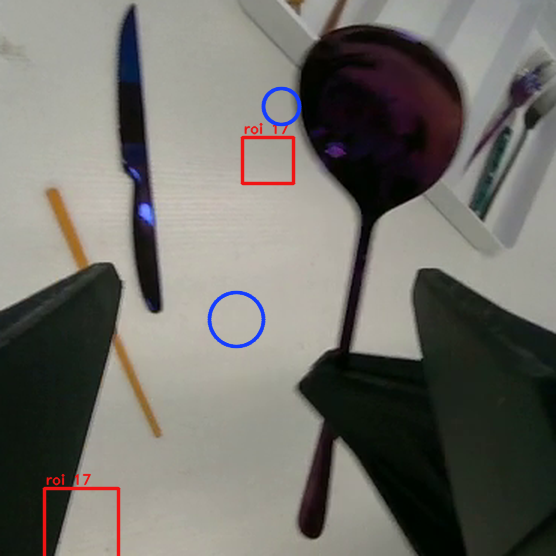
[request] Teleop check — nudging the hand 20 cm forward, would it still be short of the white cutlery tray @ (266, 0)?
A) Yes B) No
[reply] A
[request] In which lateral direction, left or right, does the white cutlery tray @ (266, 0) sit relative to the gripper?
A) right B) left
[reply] B
